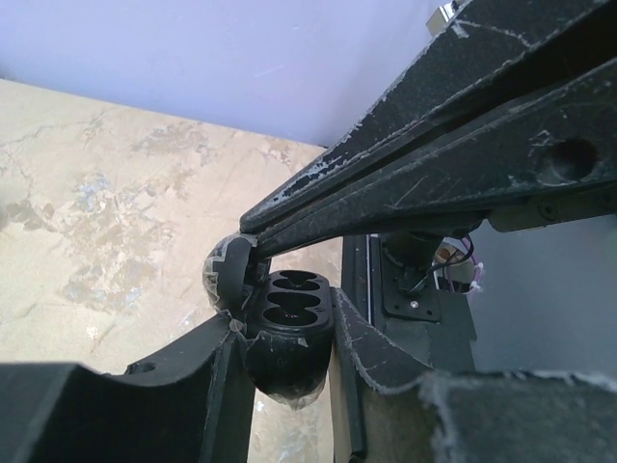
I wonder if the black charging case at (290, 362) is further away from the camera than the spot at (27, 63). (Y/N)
N

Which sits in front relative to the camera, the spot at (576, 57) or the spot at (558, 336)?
spot at (576, 57)

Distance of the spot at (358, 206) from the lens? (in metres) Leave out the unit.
0.088

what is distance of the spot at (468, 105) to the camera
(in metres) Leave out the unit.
0.075

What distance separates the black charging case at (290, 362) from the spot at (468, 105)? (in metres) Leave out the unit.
0.074

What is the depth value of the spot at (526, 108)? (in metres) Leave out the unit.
0.068

